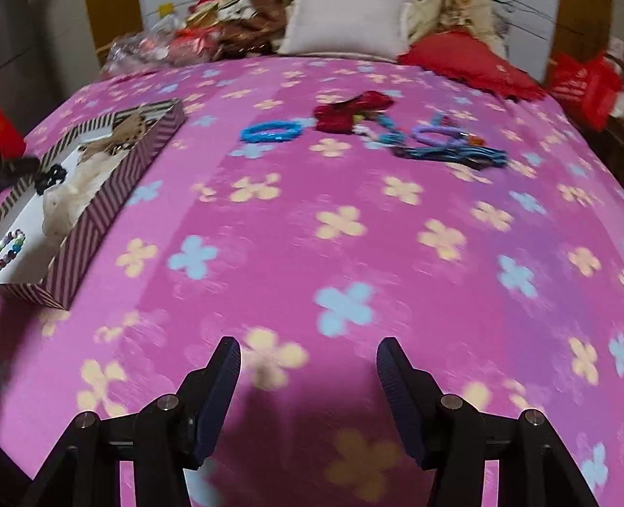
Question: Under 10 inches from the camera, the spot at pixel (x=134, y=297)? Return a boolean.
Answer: True

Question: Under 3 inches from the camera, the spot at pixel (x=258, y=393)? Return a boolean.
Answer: False

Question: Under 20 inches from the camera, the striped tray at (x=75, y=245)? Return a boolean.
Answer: True

